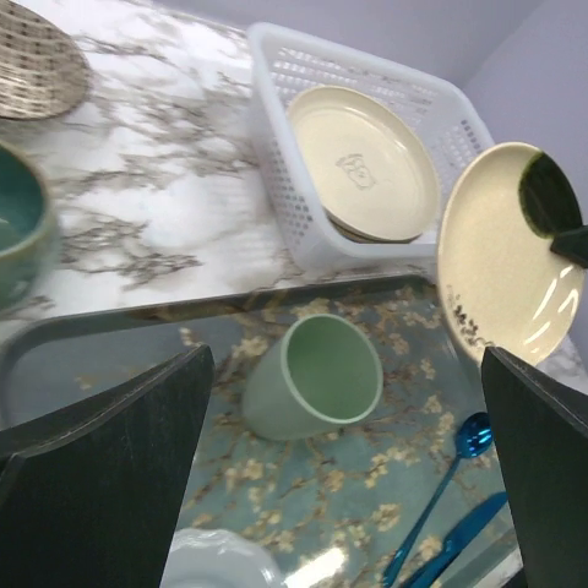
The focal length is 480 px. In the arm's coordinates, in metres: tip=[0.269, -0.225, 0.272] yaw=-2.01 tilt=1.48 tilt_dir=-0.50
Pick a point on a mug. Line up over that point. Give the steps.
Mug: pixel (14, 217)
Where the gripper would land: (149, 498)
Offset right in the picture ≈ -0.136 m
Offset up in the picture ≈ 0.163 m
Picture right, in the arm's axes = (cos(yaw), sin(yaw)) = (cos(-2.01), sin(-2.01)) = (-0.425, -0.905)
Picture up, in the arm's axes = (-sin(yaw), cos(yaw)) = (0.905, -0.425)
Move = offset right × picture right + offset up × picture up = -0.136 × (-0.425, -0.905) + 0.163 × (0.905, -0.425) = (0.205, 0.054) m
Target = tip + move = (0.269, -0.225) + (0.205, 0.054) = (0.474, -0.171) m
Distance to move = √(0.205² + 0.054²) = 0.212 m
Lined up already (within 0.02 m)? 0.212 ≥ 0.02, so no
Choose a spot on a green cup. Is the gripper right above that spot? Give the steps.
Green cup: pixel (316, 382)
Where the gripper would land: (149, 498)
Offset right in the picture ≈ 0.099 m
Offset up in the picture ≈ 0.093 m
Picture right, in the arm's axes = (cos(yaw), sin(yaw)) = (cos(-2.01), sin(-2.01)) = (-0.425, -0.905)
Picture up, in the arm's axes = (-sin(yaw), cos(yaw)) = (0.905, -0.425)
Move = offset right × picture right + offset up × picture up = 0.099 × (-0.425, -0.905) + 0.093 × (0.905, -0.425) = (0.042, -0.129) m
Target = tip + move = (0.269, -0.225) + (0.042, -0.129) = (0.311, -0.354) m
Distance to move = √(0.042² + (-0.129)²) = 0.136 m
Lined up (within 0.02 m)? 0.136 ≥ 0.02, so no
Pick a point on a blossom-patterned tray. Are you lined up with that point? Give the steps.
Blossom-patterned tray: pixel (337, 496)
Where the gripper would land: (149, 498)
Offset right in the picture ≈ 0.149 m
Offset up in the picture ≈ 0.018 m
Picture right, in the arm's axes = (cos(yaw), sin(yaw)) = (cos(-2.01), sin(-2.01)) = (-0.425, -0.905)
Picture up, in the arm's axes = (-sin(yaw), cos(yaw)) = (0.905, -0.425)
Move = offset right × picture right + offset up × picture up = 0.149 × (-0.425, -0.905) + 0.018 × (0.905, -0.425) = (-0.047, -0.142) m
Target = tip + move = (0.269, -0.225) + (-0.047, -0.142) = (0.222, -0.367) m
Distance to move = √((-0.047)² + (-0.142)²) = 0.150 m
Lined up (within 0.02 m)? 0.150 ≥ 0.02, so no
